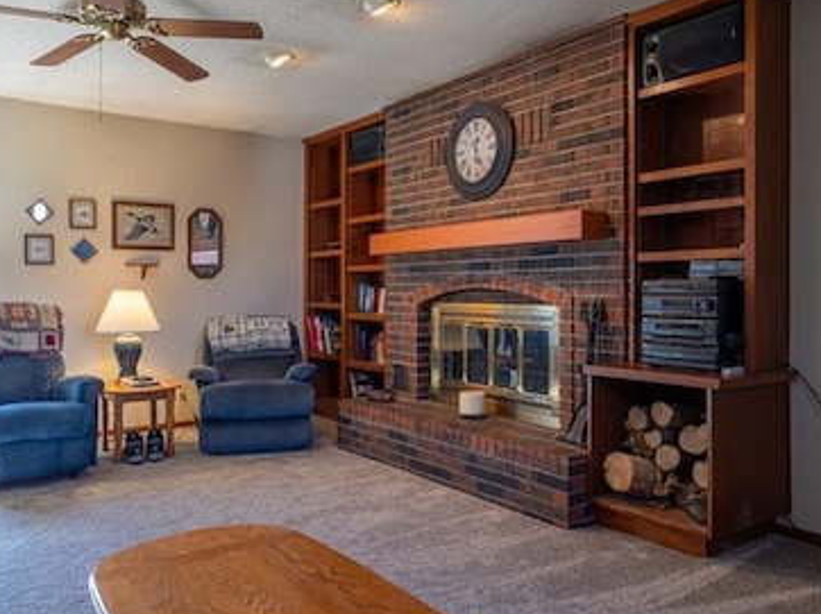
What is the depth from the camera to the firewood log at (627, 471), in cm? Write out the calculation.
Edge pixels: (602, 474), (658, 474)
Real span across the view ≈ 25.7 cm
Apparent span = 658 - 602 = 56 px
Focal length ≈ 670 px
Distance = focal length · real span / apparent span = 670 · 25.7 / 56 = 307.5 cm
